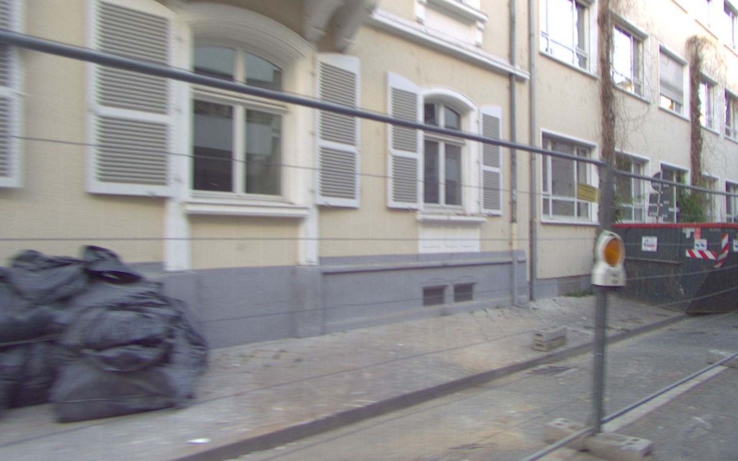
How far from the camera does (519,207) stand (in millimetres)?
10592

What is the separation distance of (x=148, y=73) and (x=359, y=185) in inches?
251

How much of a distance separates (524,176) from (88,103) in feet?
27.5

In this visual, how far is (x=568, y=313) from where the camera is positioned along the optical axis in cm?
919

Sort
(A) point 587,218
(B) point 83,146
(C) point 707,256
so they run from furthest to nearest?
(A) point 587,218 → (C) point 707,256 → (B) point 83,146

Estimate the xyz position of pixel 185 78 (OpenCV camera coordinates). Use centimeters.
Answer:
(-60, -47, 164)

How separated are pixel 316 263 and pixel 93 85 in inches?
136

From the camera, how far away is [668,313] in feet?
32.0

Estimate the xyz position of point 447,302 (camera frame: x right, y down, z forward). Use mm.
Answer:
(1461, 1277, 9147)

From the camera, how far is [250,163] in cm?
813

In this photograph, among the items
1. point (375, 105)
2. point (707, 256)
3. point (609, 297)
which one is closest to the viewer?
point (375, 105)

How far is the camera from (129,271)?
18.8ft

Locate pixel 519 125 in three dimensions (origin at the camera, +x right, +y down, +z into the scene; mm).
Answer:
(3298, -2218, 10759)

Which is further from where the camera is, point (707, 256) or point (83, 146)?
point (707, 256)

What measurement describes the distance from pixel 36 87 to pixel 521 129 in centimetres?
880

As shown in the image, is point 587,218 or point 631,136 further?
point 631,136

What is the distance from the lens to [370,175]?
8.04 metres

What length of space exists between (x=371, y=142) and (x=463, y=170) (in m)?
2.60

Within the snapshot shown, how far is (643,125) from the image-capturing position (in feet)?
49.9

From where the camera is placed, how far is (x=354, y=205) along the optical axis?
7.69 meters

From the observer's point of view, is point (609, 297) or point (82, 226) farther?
point (609, 297)

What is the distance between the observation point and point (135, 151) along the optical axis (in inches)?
227

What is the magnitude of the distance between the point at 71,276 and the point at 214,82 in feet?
13.2
